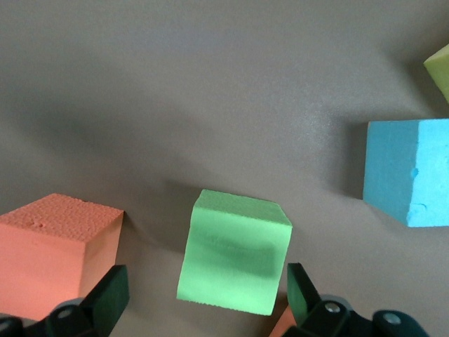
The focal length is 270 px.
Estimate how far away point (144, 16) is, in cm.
19.7
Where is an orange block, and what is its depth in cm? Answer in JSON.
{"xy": [59, 239], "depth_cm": 15.9}
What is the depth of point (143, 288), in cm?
23.1
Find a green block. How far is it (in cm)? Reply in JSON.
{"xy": [239, 234], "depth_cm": 15.4}
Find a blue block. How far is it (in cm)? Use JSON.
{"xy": [407, 151], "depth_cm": 15.5}
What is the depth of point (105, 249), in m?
0.20
